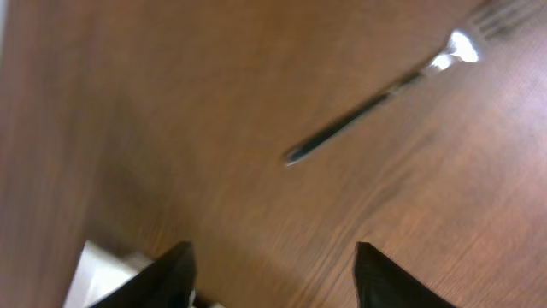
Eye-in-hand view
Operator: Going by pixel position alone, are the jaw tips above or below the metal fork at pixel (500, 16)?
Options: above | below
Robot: below
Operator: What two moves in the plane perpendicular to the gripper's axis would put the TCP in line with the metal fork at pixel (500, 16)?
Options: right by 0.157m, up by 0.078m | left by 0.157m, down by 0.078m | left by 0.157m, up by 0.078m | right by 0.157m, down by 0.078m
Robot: right by 0.157m, up by 0.078m
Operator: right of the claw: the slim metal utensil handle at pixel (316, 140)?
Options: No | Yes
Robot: Yes
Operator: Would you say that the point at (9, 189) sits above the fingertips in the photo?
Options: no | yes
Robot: yes
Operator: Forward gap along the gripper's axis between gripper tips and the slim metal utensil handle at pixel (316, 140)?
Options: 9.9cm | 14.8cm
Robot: 14.8cm
